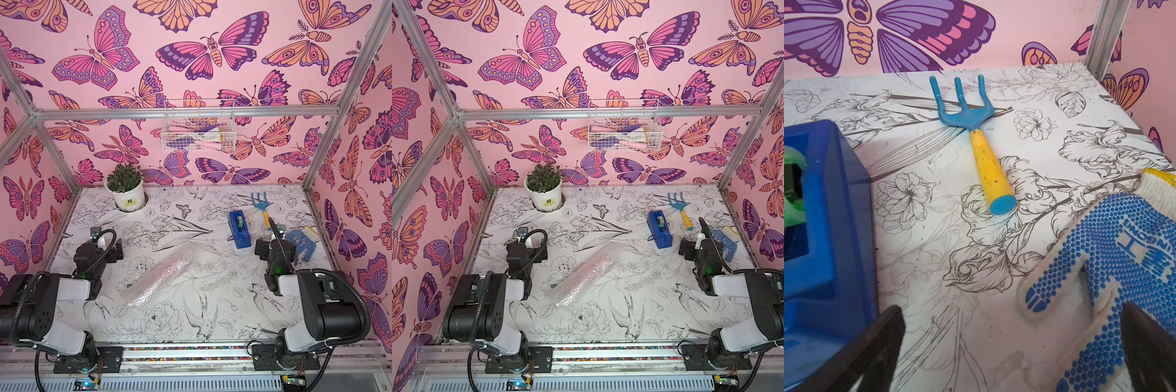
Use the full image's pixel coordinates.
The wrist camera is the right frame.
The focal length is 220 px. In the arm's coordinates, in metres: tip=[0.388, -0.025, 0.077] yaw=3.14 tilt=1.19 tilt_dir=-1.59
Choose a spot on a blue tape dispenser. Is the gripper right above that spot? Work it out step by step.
Blue tape dispenser: pixel (794, 216)
Going straight down, the gripper lands at: (1008, 347)
Offset right in the picture ≈ -0.132 m
Offset up in the picture ≈ 0.051 m
Picture right, in the arm's axes = (cos(yaw), sin(yaw)) = (cos(3.14), sin(3.14)) = (-1.000, 0.002)
Picture up, in the arm's axes = (-sin(yaw), cos(yaw)) = (-0.002, -1.000)
Move = offset right * picture right + offset up * picture up = -0.132 * (-1.000, 0.002) + 0.051 * (-0.002, -1.000) = (0.132, -0.051) m
Target = tip + move = (0.388, -0.025) + (0.132, -0.051) = (0.520, -0.076) m
Distance to move = sqrt(0.132^2 + (-0.051)^2) = 0.142 m
Lined up (within 0.02 m)? 0.142 >= 0.02, so no
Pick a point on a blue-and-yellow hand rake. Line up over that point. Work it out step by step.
Blue-and-yellow hand rake: pixel (980, 148)
Going straight down, the gripper lands at: (1008, 347)
Offset right in the picture ≈ -0.033 m
Offset up in the picture ≈ 0.157 m
Picture right, in the arm's axes = (cos(yaw), sin(yaw)) = (cos(3.14), sin(3.14)) = (-1.000, 0.002)
Picture up, in the arm's axes = (-sin(yaw), cos(yaw)) = (-0.002, -1.000)
Move = offset right * picture right + offset up * picture up = -0.033 * (-1.000, 0.002) + 0.157 * (-0.002, -1.000) = (0.033, -0.157) m
Target = tip + move = (0.388, -0.025) + (0.033, -0.157) = (0.421, -0.182) m
Distance to move = sqrt(0.033^2 + (-0.157)^2) = 0.160 m
Lined up already (within 0.02 m)? 0.160 >= 0.02, so no
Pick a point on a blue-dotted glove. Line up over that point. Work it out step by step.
Blue-dotted glove: pixel (1161, 270)
Going straight down, the gripper lands at: (1008, 347)
Offset right in the picture ≈ 0.120 m
Offset up in the picture ≈ 0.048 m
Picture right, in the arm's axes = (cos(yaw), sin(yaw)) = (cos(3.14), sin(3.14)) = (-1.000, 0.002)
Picture up, in the arm's axes = (-sin(yaw), cos(yaw)) = (-0.002, -1.000)
Move = offset right * picture right + offset up * picture up = 0.120 * (-1.000, 0.002) + 0.048 * (-0.002, -1.000) = (-0.120, -0.048) m
Target = tip + move = (0.388, -0.025) + (-0.120, -0.048) = (0.268, -0.073) m
Distance to move = sqrt((-0.120)^2 + (-0.048)^2) = 0.129 m
Lined up already (within 0.02 m)? 0.129 >= 0.02, so no
